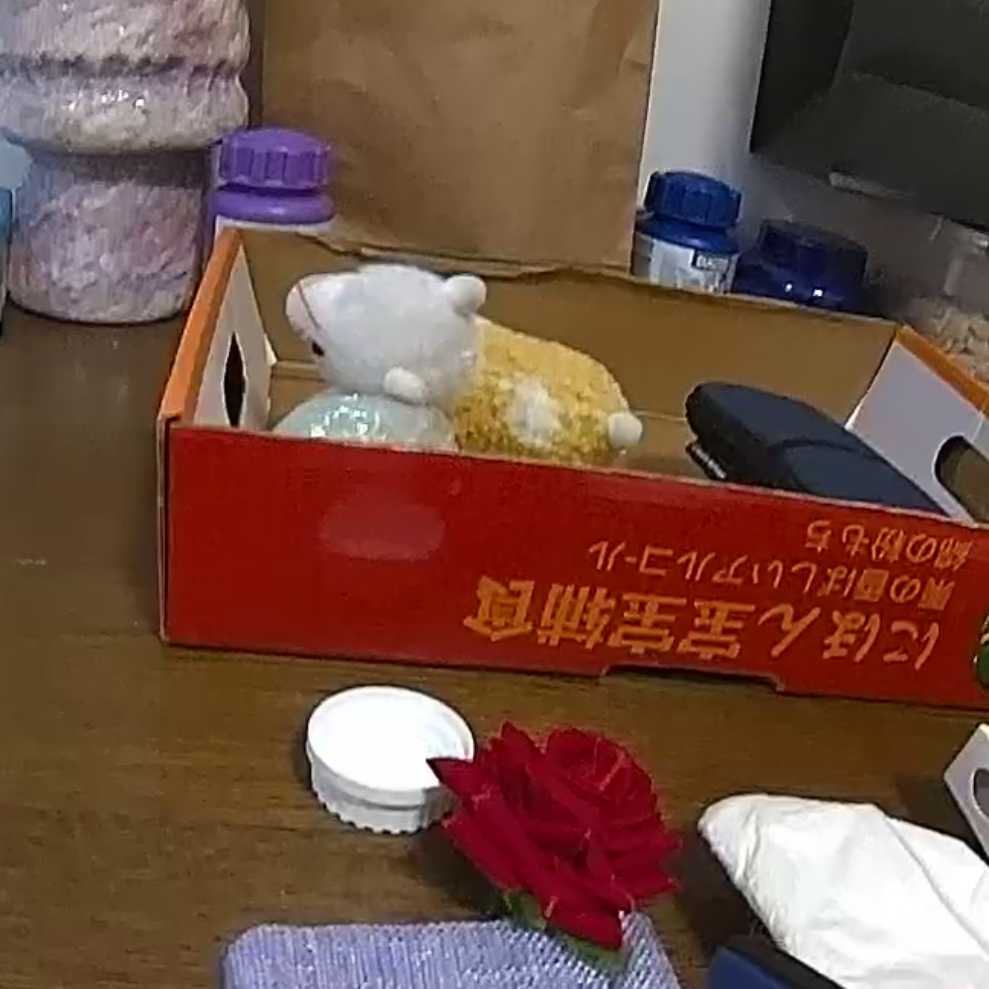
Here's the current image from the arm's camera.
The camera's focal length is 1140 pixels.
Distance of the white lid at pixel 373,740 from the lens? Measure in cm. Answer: 28 cm.
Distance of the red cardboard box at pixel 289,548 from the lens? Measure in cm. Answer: 30 cm.
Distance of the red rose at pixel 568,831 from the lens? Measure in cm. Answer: 23 cm.
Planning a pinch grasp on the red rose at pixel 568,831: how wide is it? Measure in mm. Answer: 49 mm.
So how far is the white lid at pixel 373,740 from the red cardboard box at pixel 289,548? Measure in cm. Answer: 6 cm.
